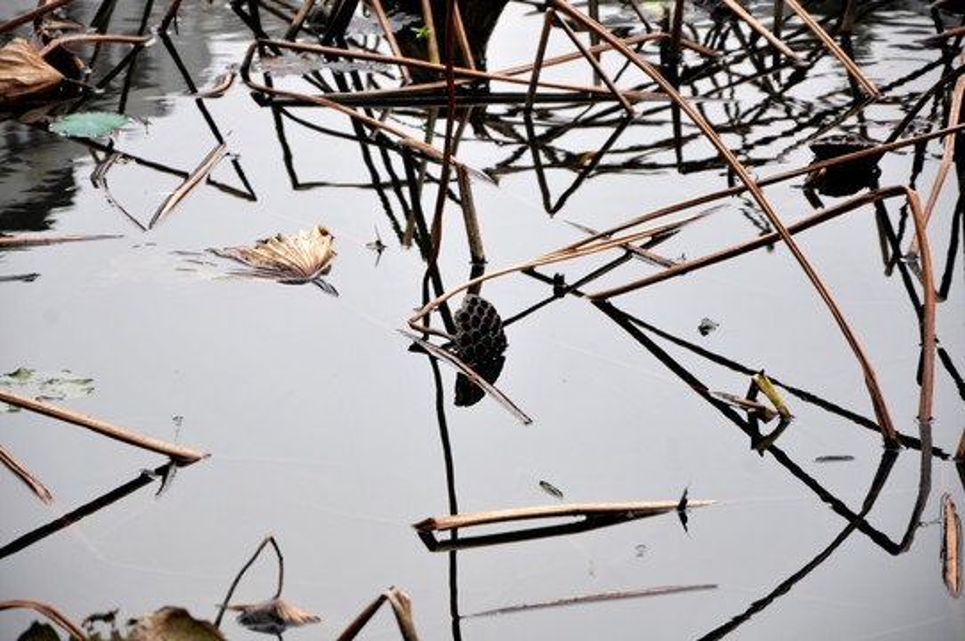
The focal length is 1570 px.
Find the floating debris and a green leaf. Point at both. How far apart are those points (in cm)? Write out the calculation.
Floating debris: at (287, 257), depth ≈ 230.8 cm
Green leaf: at (88, 123), depth ≈ 295.3 cm
Gap in the image plane ≈ 53.4 cm
Depth gap = 295.3 - 230.8 = 64.5 cm
Total distance = √(gap in the image plane² + depth gap²) = √(53.4² + 64.5²) = 83.7 cm
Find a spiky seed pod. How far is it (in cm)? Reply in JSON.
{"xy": [478, 332], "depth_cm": 207.2}
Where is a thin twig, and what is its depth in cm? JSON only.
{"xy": [552, 511], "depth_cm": 174.9}
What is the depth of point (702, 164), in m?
2.727
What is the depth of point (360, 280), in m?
2.302
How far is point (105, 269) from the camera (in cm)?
230.1
